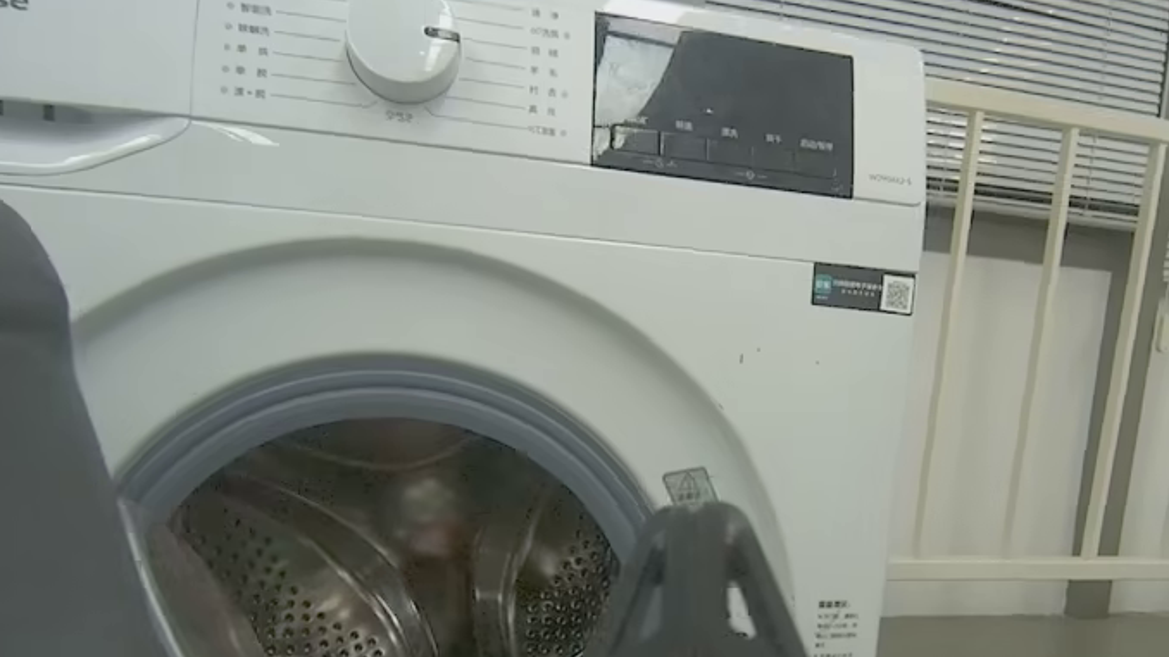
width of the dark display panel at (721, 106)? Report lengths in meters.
0.080 m
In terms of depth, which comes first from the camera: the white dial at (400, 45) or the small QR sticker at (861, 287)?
the white dial
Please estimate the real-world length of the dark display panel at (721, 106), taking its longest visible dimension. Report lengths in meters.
0.146 m
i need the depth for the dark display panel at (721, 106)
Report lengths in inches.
17.8 in
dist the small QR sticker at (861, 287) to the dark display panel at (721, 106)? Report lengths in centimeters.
13.0 cm
